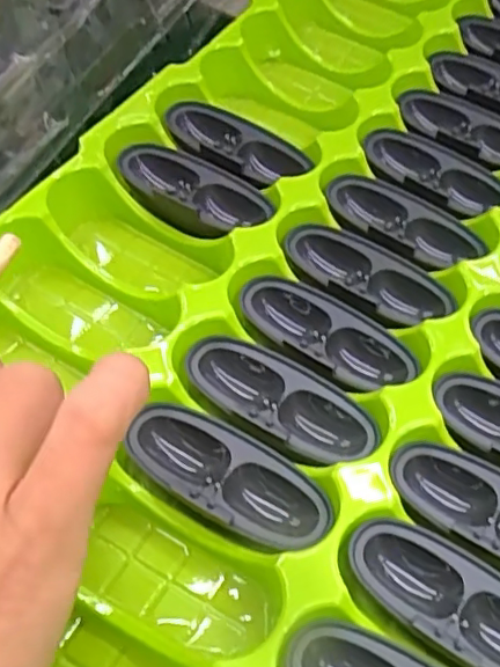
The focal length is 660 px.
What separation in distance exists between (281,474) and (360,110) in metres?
0.159

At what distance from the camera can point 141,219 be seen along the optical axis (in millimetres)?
266

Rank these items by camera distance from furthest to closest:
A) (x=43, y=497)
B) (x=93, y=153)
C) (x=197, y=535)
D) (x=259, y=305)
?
(x=93, y=153) → (x=259, y=305) → (x=197, y=535) → (x=43, y=497)

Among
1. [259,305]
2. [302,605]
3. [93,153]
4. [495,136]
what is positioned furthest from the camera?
[495,136]

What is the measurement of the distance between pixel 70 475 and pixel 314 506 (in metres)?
0.080

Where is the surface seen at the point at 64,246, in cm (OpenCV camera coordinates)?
(-6.5, -3.0, 24.5)

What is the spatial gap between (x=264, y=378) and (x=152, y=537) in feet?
0.200

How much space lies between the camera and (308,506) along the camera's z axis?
18.9cm

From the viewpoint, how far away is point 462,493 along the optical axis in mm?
191

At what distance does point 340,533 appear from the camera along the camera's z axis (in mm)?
172

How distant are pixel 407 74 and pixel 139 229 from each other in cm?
13.2

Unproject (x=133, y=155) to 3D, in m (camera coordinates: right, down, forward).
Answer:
(-0.044, -0.068, 0.274)

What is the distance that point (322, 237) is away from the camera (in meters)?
0.248

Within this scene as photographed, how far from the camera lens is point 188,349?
0.716 feet

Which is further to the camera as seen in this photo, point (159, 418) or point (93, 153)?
point (93, 153)

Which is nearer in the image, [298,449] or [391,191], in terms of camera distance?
[298,449]

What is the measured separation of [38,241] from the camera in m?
0.245

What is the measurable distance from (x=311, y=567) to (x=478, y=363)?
9.0cm

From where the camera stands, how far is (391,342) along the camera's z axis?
0.222 m

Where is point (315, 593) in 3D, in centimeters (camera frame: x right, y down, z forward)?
(1.7, 6.7, 16.2)

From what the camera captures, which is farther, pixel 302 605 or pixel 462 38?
pixel 462 38

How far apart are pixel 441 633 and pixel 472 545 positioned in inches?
1.09

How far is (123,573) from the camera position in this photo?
191 millimetres
